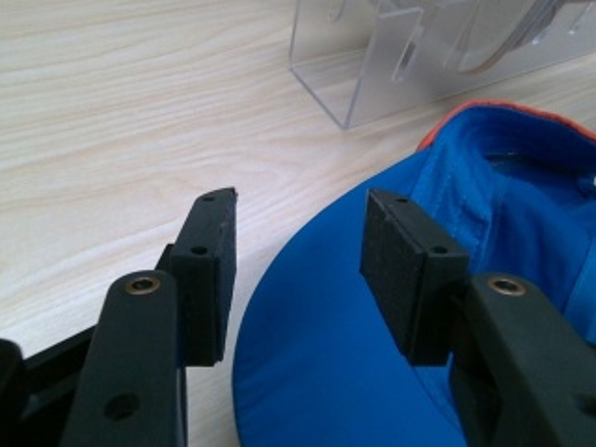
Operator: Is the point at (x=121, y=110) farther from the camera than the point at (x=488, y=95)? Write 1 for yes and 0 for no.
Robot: 0
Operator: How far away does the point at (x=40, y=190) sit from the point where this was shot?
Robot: 18.1 centimetres
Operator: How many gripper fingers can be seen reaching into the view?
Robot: Two fingers.
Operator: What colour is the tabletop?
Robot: The tabletop is a pale, light wood colour.
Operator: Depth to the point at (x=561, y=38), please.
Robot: 28.6 centimetres
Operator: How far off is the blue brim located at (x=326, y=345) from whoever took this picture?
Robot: 12.6 centimetres
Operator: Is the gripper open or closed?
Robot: It is open.
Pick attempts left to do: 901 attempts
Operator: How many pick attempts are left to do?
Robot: 901 attempts.
